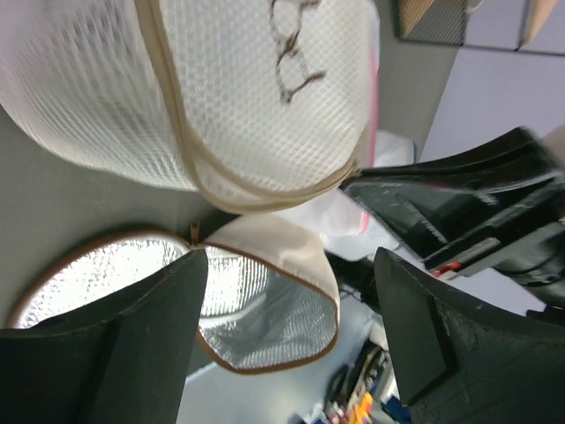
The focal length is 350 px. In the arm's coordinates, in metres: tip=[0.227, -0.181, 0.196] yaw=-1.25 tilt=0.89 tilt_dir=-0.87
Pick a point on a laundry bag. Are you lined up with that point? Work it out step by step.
Laundry bag: pixel (269, 315)
Where the gripper would land if it went straight down: (103, 151)
Gap right in the picture ≈ 0.128 m
Gap up in the picture ≈ -0.266 m
Picture right, in the arm's axes = (cos(yaw), sin(yaw)) = (cos(-1.25), sin(-1.25)) = (0.315, -0.949)
Picture up, in the arm's axes = (-sin(yaw), cos(yaw)) = (0.949, 0.315)
Move = gap right * picture right + gap up * picture up = 0.128 * (0.315, -0.949) + (-0.266) * (0.949, 0.315) = (-0.212, -0.205) m
Target = tip + move = (0.227, -0.181) + (-0.212, -0.205) = (0.015, -0.386) m
Length of the move = sqrt((-0.212)^2 + (-0.205)^2) = 0.295 m
Lined up (within 0.02 m)? 0.295 >= 0.02, so no
